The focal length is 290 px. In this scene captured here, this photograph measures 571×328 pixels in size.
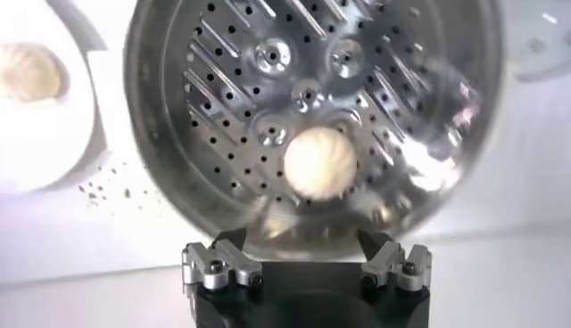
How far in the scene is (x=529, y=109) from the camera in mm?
524

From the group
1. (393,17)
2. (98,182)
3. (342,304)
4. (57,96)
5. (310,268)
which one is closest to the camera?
(342,304)

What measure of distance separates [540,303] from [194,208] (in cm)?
46.2

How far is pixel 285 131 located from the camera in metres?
0.324

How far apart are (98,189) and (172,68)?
0.302 meters

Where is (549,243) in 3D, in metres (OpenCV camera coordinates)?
(0.433, 0.130, 0.482)

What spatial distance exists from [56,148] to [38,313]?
11.03 inches

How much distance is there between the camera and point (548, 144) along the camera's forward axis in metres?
0.561

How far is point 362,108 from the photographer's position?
0.325 m

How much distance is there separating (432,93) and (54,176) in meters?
0.533

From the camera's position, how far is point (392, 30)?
11.87 inches

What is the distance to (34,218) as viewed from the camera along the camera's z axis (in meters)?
0.468

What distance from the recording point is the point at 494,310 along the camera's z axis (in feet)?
1.268

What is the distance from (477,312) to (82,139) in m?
0.598

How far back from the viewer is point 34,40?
1.209 ft

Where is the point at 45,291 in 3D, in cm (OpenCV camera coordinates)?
(-42.9, 22.1, 51.0)

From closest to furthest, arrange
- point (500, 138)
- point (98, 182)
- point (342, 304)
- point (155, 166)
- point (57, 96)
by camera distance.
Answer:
point (342, 304), point (155, 166), point (57, 96), point (98, 182), point (500, 138)

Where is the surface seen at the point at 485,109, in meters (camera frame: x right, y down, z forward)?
(0.183, -0.052, 0.269)

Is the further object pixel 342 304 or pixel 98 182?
pixel 98 182

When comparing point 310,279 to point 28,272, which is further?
point 28,272

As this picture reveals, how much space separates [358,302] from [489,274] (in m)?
0.425

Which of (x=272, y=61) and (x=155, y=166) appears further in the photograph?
(x=272, y=61)

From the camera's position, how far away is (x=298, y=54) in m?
0.297
